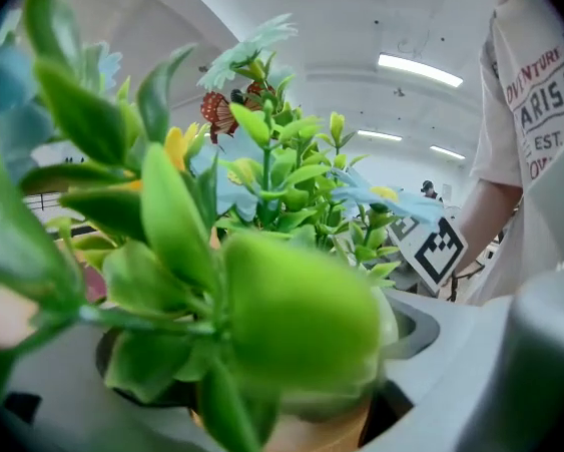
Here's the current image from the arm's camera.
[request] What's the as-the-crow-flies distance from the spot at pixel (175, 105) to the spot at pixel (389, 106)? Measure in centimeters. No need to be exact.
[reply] 607 centimeters
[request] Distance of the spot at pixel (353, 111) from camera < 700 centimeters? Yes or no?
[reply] Yes
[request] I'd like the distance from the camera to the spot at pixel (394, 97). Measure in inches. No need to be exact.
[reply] 91 inches
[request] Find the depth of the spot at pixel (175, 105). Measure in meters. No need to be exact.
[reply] 3.31 meters
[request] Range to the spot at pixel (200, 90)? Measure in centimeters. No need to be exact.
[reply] 287 centimeters
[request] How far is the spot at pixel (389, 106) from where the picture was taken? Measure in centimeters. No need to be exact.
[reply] 266 centimeters
